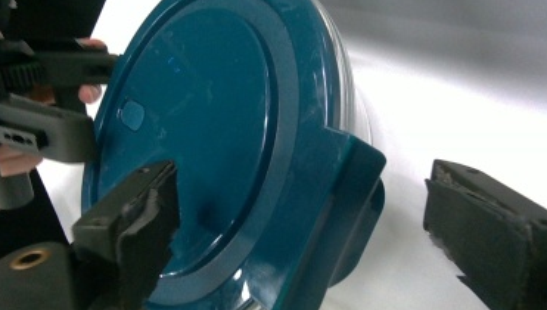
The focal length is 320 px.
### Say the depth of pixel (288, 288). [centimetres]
Around 7.6 centimetres

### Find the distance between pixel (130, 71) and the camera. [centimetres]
Around 15.5 centimetres

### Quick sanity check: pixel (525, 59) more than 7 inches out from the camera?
No

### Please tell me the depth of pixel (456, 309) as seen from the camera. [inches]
Around 4.5 inches

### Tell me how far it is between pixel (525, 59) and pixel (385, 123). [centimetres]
Around 5.4 centimetres

